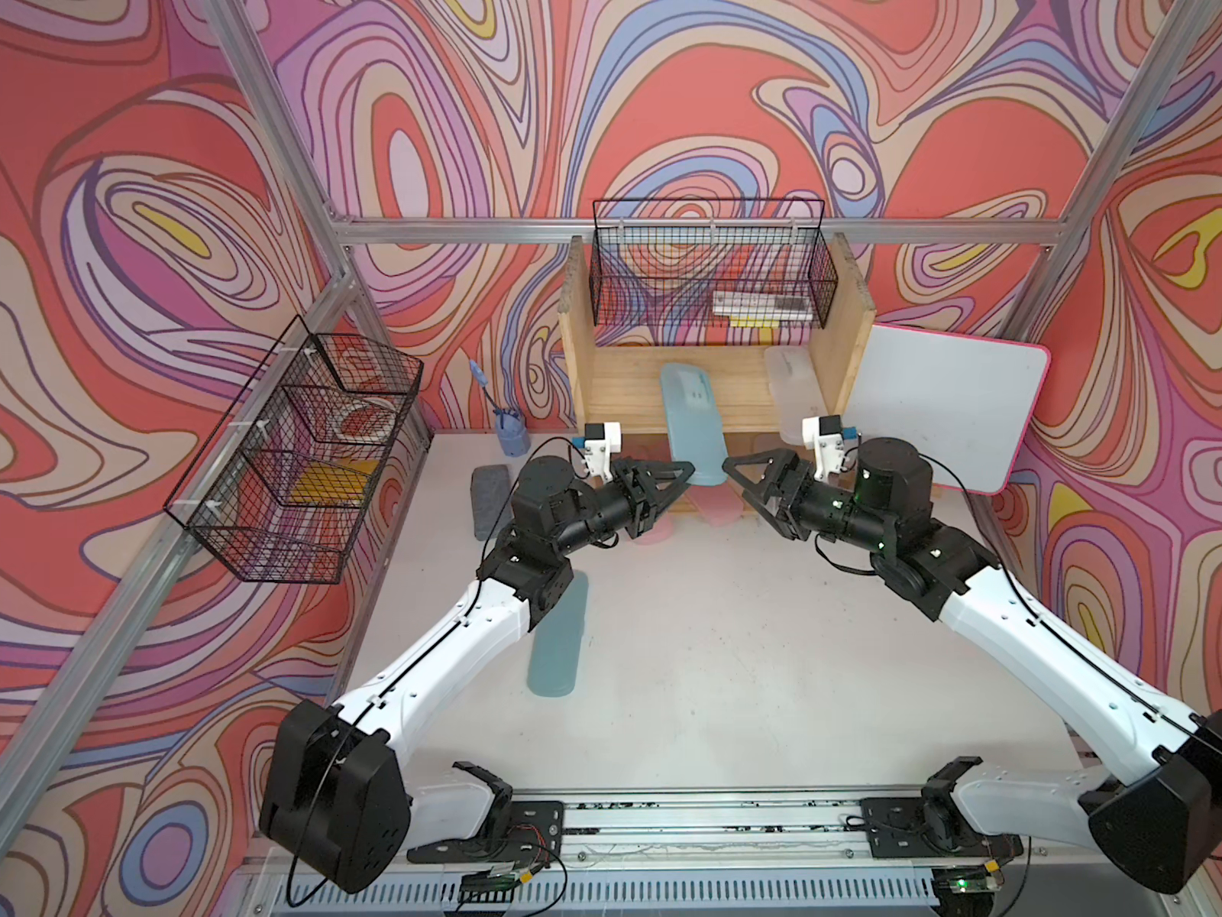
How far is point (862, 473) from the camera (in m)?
0.554
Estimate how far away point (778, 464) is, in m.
0.622
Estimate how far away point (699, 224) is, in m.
0.901
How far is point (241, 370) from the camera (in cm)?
73.3
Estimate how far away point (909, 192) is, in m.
0.891
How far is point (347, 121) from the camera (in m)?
0.802
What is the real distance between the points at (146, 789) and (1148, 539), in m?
1.263
